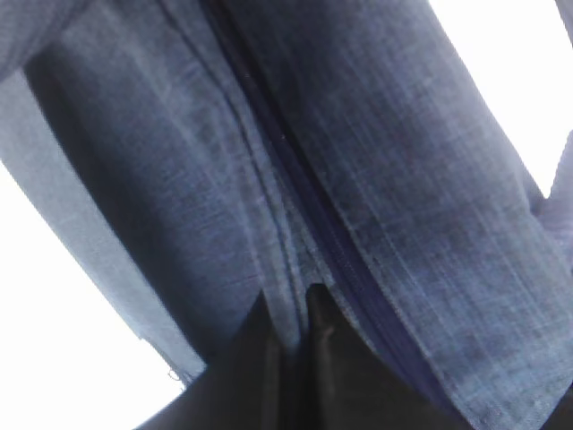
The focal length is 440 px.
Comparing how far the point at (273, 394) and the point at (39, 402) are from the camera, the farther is the point at (39, 402).
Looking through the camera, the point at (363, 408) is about 0.066 metres away.
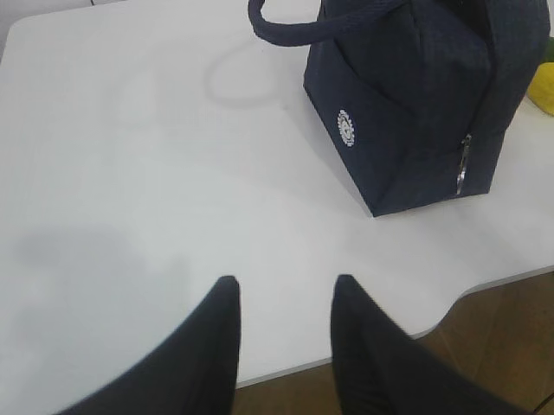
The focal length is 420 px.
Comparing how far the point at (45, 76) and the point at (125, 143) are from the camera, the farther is the point at (45, 76).
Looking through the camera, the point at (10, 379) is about 0.328 metres away.
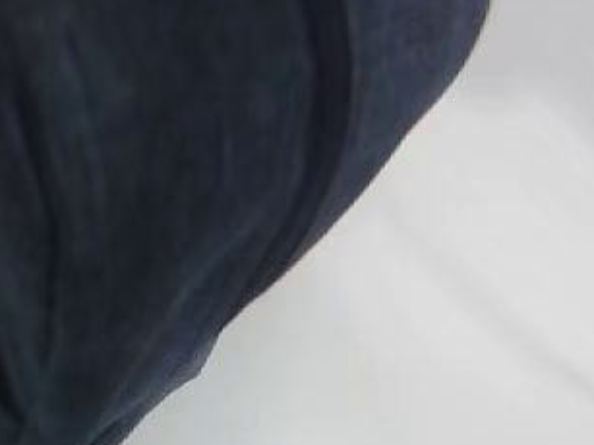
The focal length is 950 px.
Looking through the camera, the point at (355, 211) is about 0.352 metres away.
